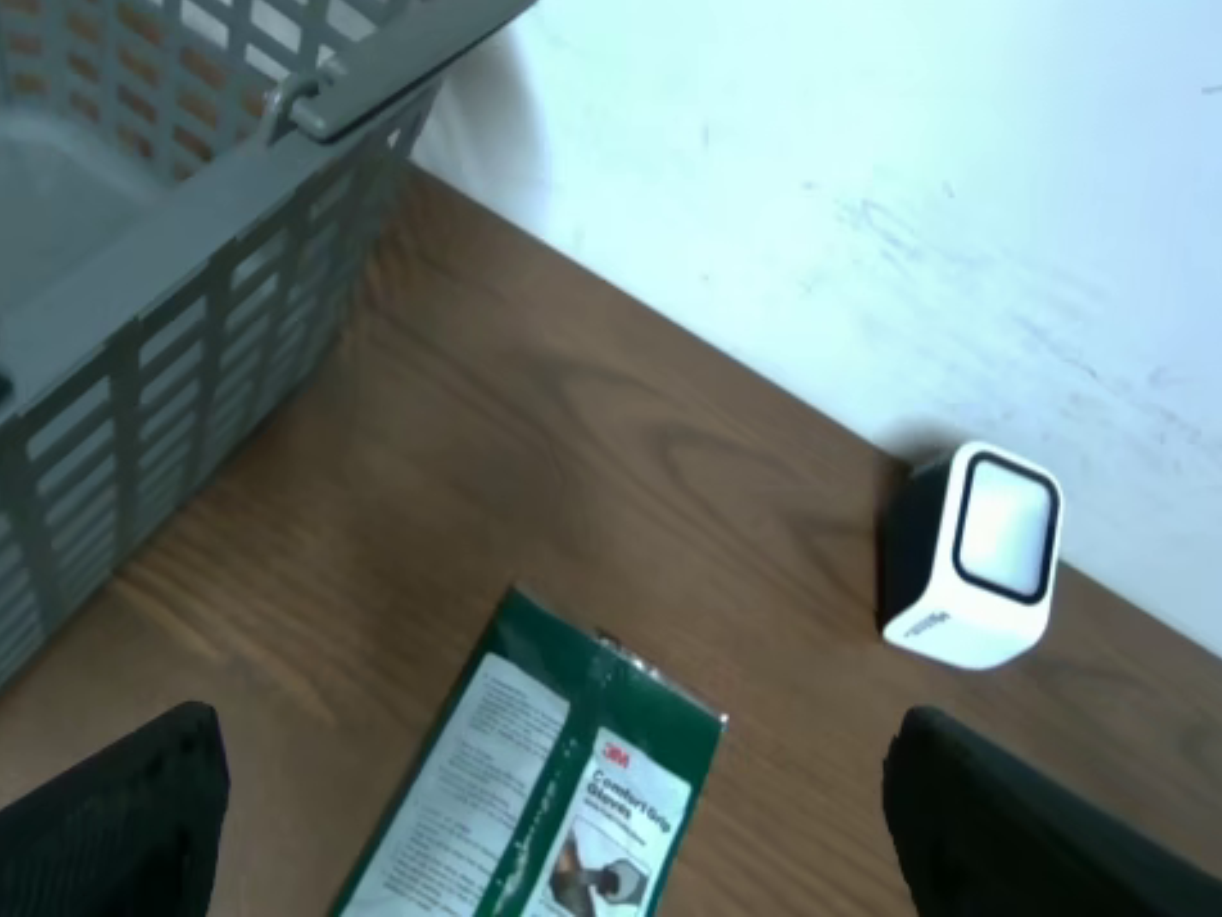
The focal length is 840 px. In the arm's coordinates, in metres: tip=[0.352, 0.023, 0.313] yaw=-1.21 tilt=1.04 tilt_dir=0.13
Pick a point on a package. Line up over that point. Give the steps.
Package: at (535, 825)
Spot straight below the gripper: (261, 894)
Gap right in the image ≈ 0.118 m
Gap up in the image ≈ 0.032 m
Image right, in the arm's axes = (cos(yaw), sin(yaw)) = (cos(-1.21), sin(-1.21)) = (0.353, -0.936)
Image up, in the arm's axes = (-sin(yaw), cos(yaw)) = (0.936, 0.353)
Move = gap right · image right + gap up · image up = 0.118 · (0.353, -0.936) + 0.032 · (0.936, 0.353) = (0.072, -0.099) m
Goal = tip + move = (0.352, 0.023) + (0.072, -0.099) = (0.424, -0.076) m
Distance to move = √(0.072² + (-0.099)²) = 0.122 m
Already lined up (within 0.02 m)? 0.122 ≥ 0.02, so no
